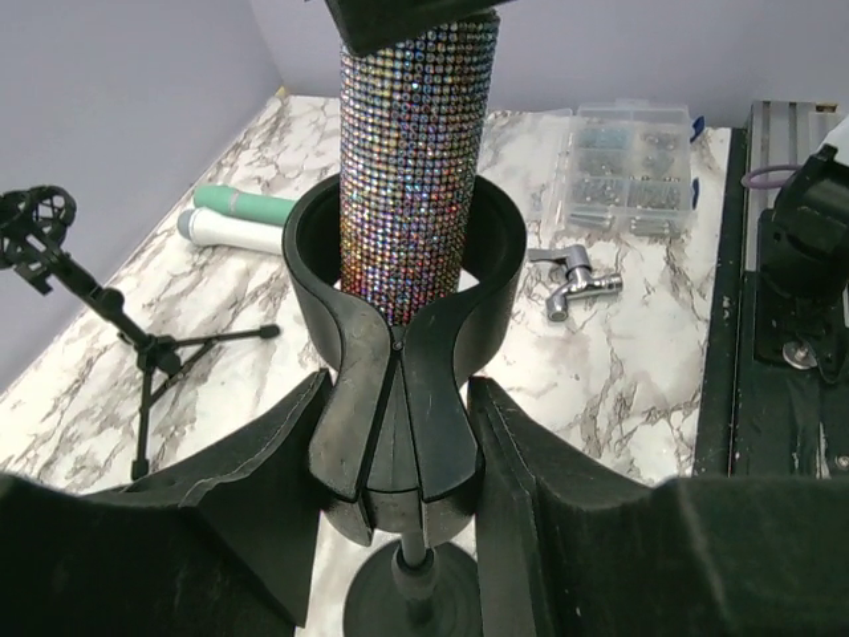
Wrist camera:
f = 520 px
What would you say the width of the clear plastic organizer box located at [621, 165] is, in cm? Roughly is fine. 16
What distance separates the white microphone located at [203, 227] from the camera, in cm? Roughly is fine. 65
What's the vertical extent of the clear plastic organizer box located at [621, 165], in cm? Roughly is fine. 3
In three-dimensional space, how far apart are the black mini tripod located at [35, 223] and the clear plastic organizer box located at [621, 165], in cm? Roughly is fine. 61
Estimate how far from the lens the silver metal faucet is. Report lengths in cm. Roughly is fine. 53
